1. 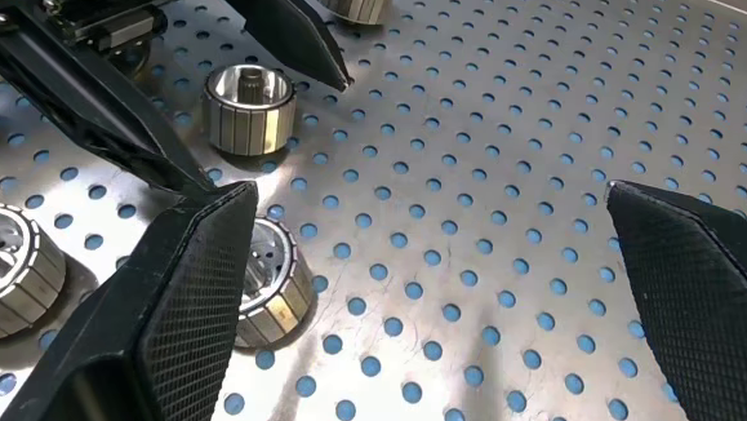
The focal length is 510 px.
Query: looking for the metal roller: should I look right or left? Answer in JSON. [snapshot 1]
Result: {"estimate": "left"}
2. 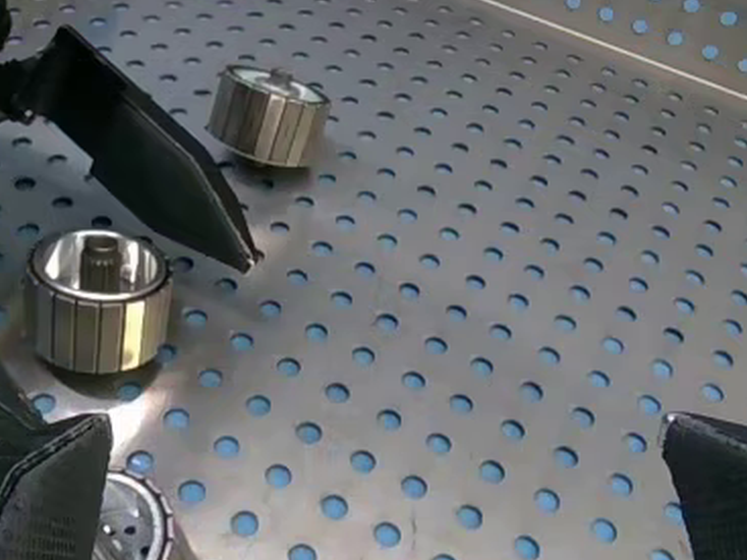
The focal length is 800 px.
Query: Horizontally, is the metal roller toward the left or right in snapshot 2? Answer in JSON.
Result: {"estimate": "left"}
